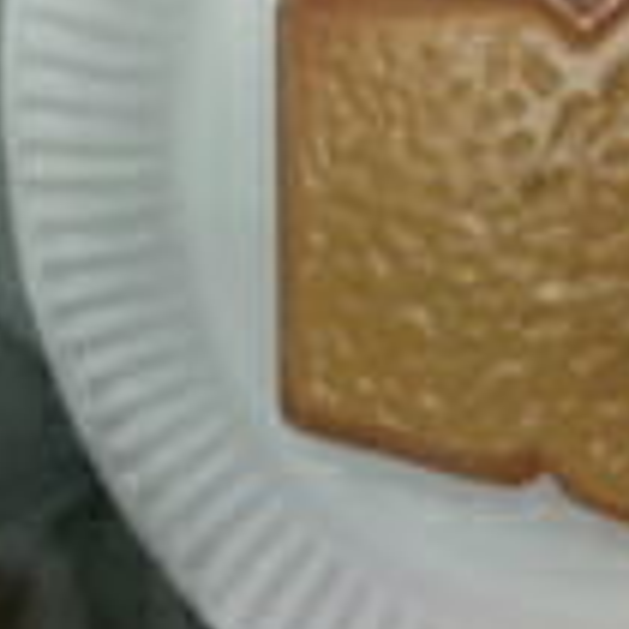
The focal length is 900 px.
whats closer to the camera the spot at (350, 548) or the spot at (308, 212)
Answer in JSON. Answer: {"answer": "spot at (308, 212)"}
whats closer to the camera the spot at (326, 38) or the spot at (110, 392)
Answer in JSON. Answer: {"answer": "spot at (326, 38)"}
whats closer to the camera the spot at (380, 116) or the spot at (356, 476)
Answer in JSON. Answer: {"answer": "spot at (380, 116)"}
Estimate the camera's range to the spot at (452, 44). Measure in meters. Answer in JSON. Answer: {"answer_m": 0.140}
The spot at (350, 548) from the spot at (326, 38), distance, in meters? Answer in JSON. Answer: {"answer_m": 0.101}
